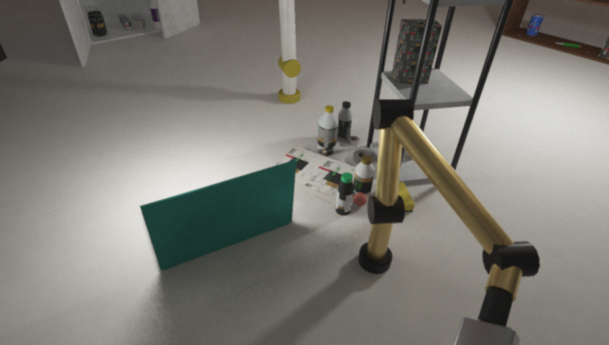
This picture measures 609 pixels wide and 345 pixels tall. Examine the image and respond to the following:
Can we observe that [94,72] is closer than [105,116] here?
No

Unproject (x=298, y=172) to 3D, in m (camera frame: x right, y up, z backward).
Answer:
(-0.019, 0.001, -1.185)

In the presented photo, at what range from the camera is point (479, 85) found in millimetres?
1010

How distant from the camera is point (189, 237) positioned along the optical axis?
0.876 m

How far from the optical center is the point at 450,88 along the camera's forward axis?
3.599 ft

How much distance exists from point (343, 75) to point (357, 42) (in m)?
0.500

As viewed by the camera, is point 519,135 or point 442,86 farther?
point 519,135

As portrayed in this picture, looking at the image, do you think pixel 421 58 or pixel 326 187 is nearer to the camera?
pixel 421 58

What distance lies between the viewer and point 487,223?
2.189 ft

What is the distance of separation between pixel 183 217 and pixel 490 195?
90.0 centimetres

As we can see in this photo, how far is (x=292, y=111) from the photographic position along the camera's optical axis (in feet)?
5.088

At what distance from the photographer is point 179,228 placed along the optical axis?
2.763ft

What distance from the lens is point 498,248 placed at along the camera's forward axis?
648 millimetres

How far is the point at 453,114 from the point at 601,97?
77.3cm

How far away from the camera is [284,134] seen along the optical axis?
1.405 m

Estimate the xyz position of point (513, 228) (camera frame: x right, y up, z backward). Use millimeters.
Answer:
(583, -157, -1050)

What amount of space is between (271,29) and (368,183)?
5.385 ft
